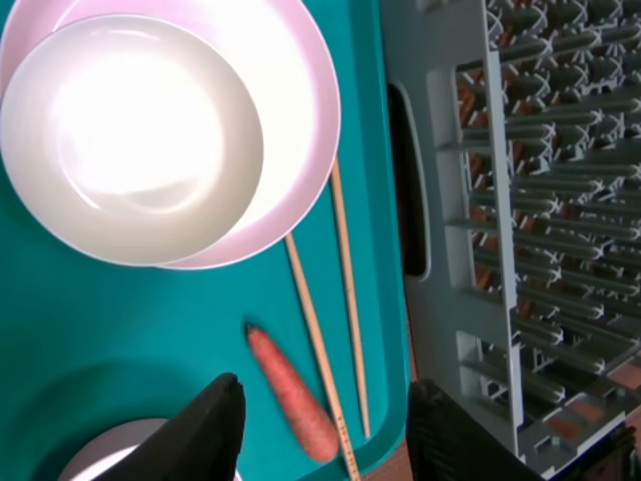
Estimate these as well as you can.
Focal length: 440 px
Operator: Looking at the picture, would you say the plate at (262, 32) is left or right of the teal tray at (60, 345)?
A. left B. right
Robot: B. right
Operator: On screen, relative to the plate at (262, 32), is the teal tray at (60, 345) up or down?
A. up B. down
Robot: B. down
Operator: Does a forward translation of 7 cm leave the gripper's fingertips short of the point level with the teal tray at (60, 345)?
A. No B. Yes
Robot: B. Yes
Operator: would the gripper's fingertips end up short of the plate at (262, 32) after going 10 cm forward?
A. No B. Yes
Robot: B. Yes
